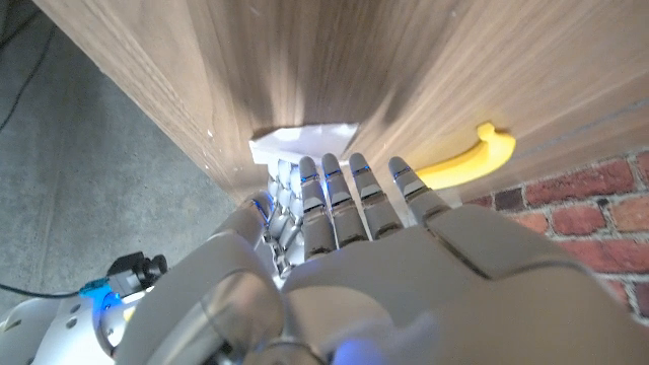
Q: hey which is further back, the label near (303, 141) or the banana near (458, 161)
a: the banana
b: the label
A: a: the banana
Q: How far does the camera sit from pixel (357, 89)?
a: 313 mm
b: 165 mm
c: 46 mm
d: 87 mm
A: b: 165 mm
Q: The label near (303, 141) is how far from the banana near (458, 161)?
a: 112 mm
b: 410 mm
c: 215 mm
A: c: 215 mm
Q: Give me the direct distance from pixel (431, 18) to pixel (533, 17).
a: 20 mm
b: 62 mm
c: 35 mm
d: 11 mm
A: b: 62 mm
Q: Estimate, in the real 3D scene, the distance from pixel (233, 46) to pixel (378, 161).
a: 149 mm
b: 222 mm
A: b: 222 mm
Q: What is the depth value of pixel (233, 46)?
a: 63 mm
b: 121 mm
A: b: 121 mm
